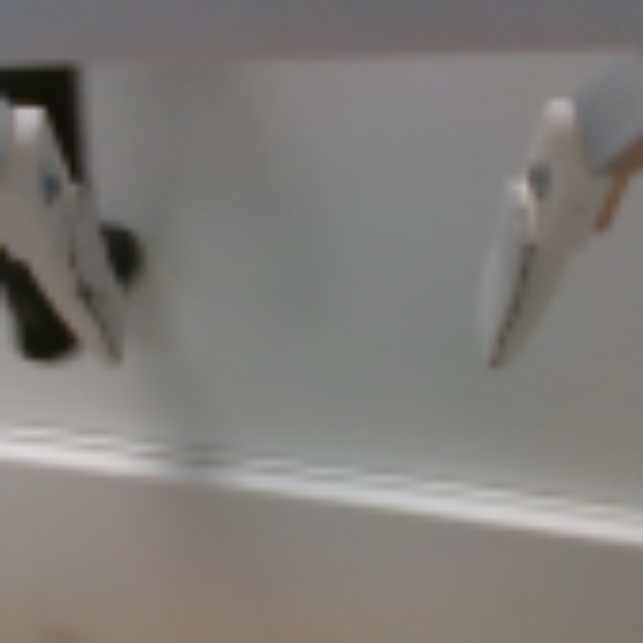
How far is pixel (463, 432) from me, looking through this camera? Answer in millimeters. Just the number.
375
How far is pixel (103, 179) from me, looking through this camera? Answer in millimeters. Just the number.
316
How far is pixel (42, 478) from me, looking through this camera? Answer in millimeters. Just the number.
393
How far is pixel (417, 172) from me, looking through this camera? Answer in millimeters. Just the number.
309
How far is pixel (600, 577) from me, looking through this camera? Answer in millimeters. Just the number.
393
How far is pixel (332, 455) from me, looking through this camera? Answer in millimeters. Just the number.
385
